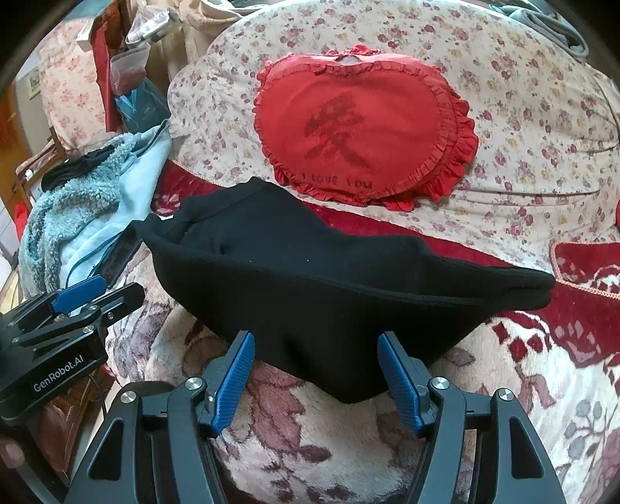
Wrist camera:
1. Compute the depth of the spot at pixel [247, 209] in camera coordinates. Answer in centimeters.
about 35.3 centimeters
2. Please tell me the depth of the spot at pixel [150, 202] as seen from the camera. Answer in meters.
about 0.427 meters
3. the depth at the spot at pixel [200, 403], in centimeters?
about 6.8 centimeters
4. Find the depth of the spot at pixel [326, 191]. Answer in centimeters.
about 44.0 centimeters
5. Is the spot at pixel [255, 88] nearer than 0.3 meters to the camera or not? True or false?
false
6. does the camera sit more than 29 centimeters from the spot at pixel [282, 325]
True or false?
false
